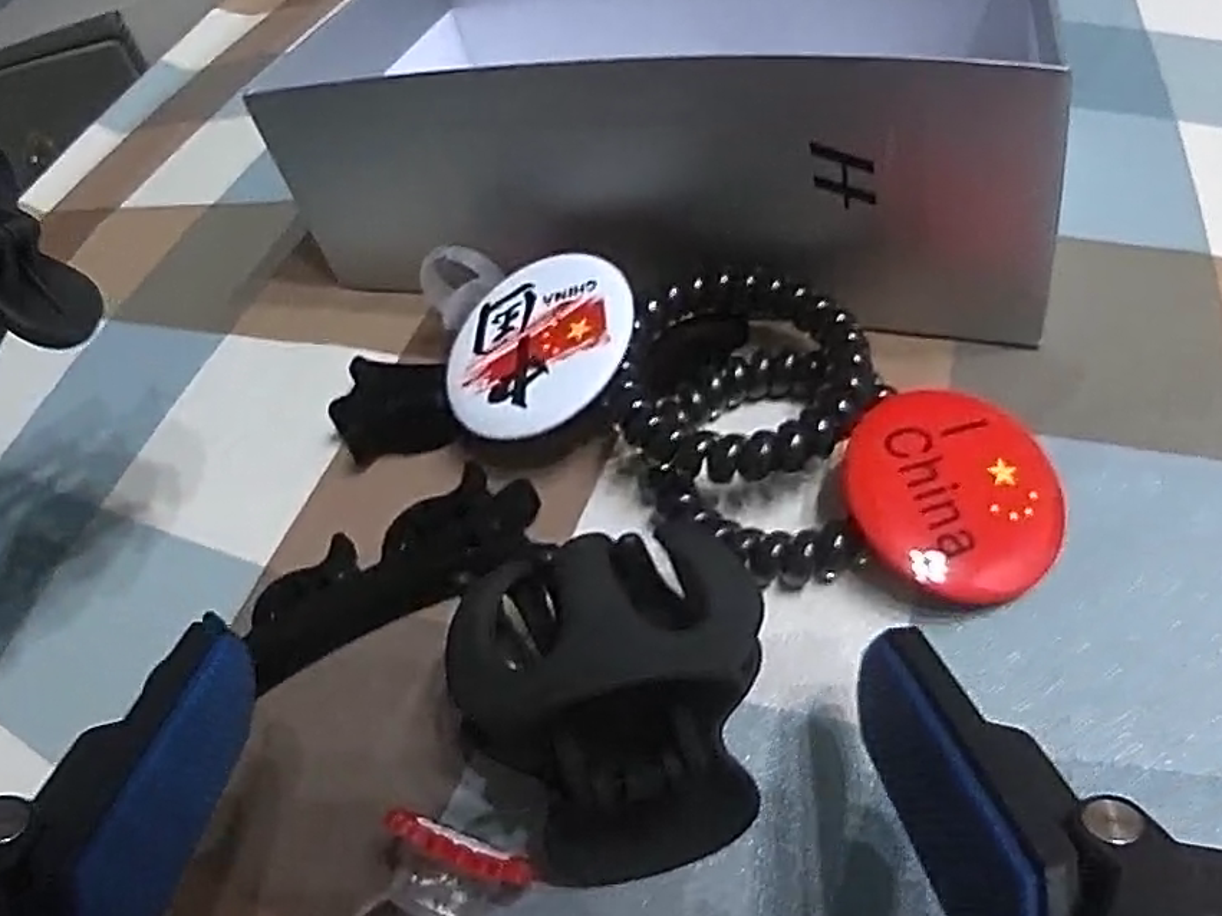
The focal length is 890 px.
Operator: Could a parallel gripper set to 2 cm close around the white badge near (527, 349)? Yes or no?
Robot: no
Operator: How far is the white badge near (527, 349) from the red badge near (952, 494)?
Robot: 8.3 cm
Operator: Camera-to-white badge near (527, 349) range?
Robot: 17.1 cm
